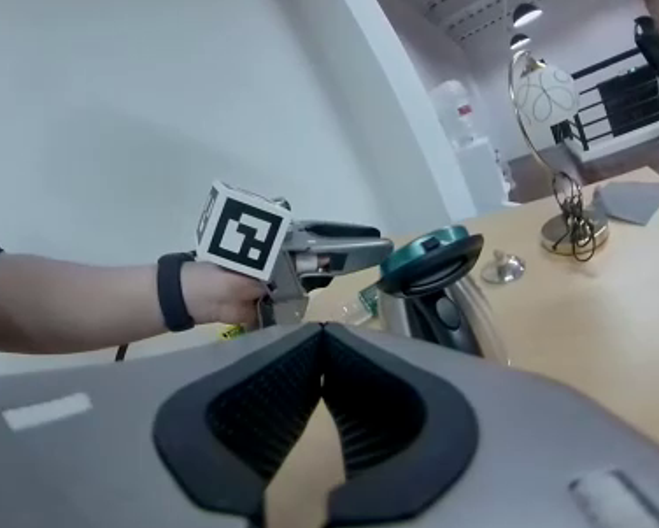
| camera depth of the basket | Not in the image. |
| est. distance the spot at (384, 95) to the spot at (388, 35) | 49.9 cm. |
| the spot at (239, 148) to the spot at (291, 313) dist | 65.8 cm. |
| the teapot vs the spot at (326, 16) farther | The spot at (326, 16). |
